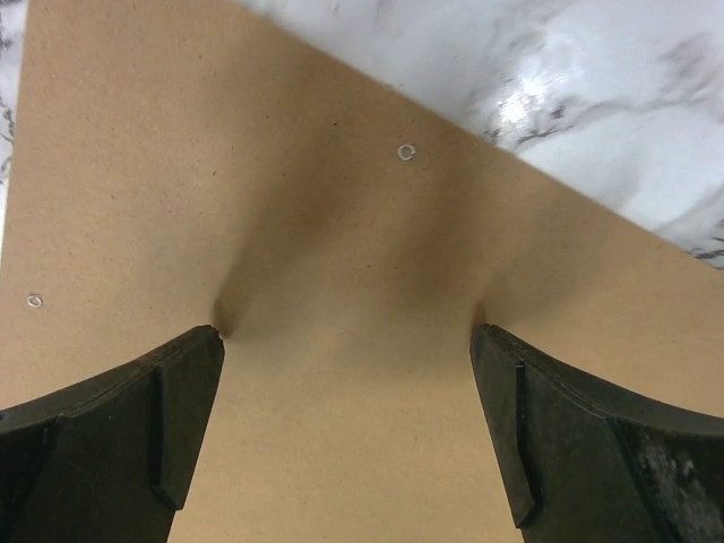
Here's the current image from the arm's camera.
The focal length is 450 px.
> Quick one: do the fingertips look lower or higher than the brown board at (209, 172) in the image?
lower
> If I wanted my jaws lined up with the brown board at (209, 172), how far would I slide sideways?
left by 39 mm
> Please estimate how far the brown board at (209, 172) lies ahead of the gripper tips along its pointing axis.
about 26 mm
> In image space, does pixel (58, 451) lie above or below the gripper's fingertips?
below
